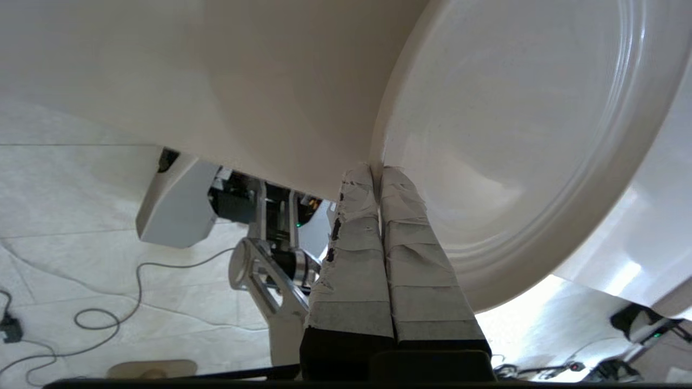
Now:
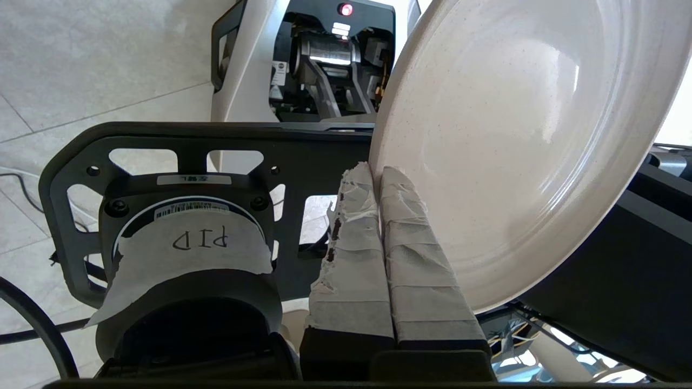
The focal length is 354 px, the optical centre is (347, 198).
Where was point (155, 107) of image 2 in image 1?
[97, 152]
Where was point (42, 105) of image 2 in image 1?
out of view
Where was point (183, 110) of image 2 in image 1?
[125, 161]
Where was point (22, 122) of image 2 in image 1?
out of view
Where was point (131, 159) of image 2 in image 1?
[53, 192]
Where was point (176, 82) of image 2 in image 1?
[126, 137]
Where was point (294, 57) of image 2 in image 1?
hidden
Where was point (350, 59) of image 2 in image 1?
hidden
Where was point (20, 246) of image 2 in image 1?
out of view
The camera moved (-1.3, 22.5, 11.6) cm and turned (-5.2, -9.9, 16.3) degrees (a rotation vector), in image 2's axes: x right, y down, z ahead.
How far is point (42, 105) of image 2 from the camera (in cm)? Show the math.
In image 1: out of view, so can't triangulate
Depth by eye ≈ 94.9 cm
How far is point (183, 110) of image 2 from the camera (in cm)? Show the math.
In image 1: (125, 161)
Lens distortion: small
With the camera's turn undone = (125, 161) rotated by (5.2, 9.9, -16.3) degrees = (195, 184)
Parallax in y = 184 − 110 = 74 px
Pixels from centre = 184 − 198 = -14 px
Depth = (focal length × move down − pixels from centre × move ahead) / parallax = (354 × 22.5 − (-14) × 11.6) / 74 = (7965 − (-162.4)) / 74 = 8127.4 / 74 = 109.8 cm
